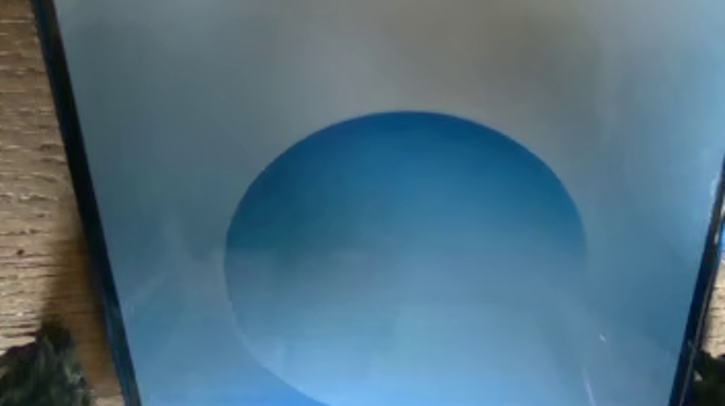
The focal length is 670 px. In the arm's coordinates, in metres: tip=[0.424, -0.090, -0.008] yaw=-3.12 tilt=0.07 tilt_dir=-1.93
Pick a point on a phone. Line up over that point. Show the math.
Phone: pixel (407, 33)
Where the gripper would land: (390, 382)
Offset right in the picture ~ 0.001 m
Offset up in the picture ~ 0.052 m
Picture right, in the arm's axes = (cos(yaw), sin(yaw)) = (cos(-3.12), sin(-3.12)) = (-1.000, -0.022)
Picture up, in the arm's axes = (-sin(yaw), cos(yaw)) = (0.022, -1.000)
Move = offset right * picture right + offset up * picture up = 0.001 * (-1.000, -0.022) + 0.052 * (0.022, -1.000) = (0.000, -0.052) m
Goal = tip + move = (0.424, -0.090) + (0.000, -0.052) = (0.424, -0.142) m
Distance to move = sqrt(0.000**2 + (-0.052)**2) = 0.052 m
Lined up before the move (within 0.02 m)? 0.052 >= 0.02, so no
